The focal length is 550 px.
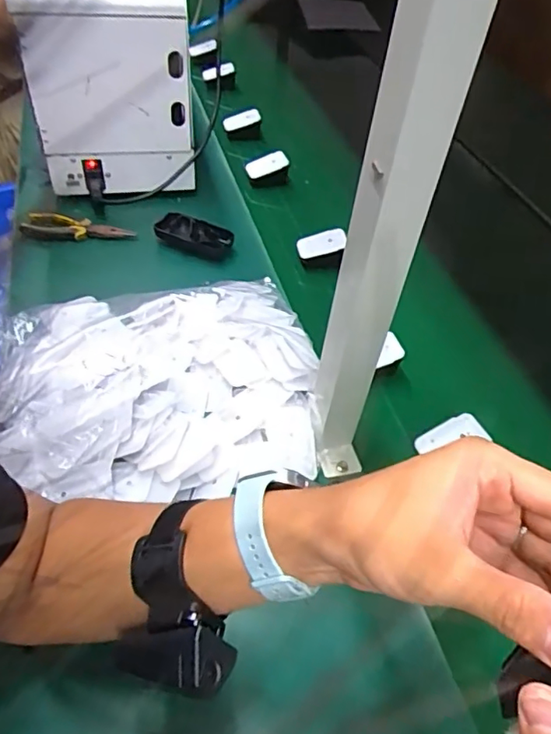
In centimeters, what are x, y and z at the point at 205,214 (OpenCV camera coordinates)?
(-10.3, -22.5, 81.2)

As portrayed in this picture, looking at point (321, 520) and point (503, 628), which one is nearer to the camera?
point (503, 628)

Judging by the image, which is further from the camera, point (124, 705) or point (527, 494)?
point (124, 705)

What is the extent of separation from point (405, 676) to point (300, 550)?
0.218m

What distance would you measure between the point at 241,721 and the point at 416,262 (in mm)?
670

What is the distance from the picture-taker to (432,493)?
9.69 inches

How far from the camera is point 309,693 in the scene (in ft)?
1.377

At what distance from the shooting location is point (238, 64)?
4.353ft

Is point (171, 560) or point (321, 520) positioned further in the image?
point (171, 560)

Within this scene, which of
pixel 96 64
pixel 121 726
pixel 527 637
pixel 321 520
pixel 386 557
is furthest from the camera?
pixel 96 64

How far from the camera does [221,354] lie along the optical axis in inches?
24.14

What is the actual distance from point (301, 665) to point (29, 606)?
21.1 centimetres

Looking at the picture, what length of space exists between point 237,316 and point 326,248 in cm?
20.2

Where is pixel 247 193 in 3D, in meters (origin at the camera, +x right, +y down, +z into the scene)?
(-0.048, -0.296, 0.935)

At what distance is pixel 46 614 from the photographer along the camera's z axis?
0.356 metres

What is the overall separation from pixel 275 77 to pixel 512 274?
74.6 cm

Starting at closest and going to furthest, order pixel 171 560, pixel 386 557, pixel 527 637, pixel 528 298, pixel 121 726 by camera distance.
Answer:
1. pixel 527 637
2. pixel 386 557
3. pixel 171 560
4. pixel 121 726
5. pixel 528 298

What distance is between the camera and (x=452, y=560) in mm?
223

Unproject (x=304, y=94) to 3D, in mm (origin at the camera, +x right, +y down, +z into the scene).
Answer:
(70, -654, 1316)

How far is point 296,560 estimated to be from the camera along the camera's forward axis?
0.936 feet

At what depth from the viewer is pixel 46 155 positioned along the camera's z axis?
2.630 ft

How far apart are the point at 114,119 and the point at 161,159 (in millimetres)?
82

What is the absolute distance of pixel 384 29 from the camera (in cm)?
152.8
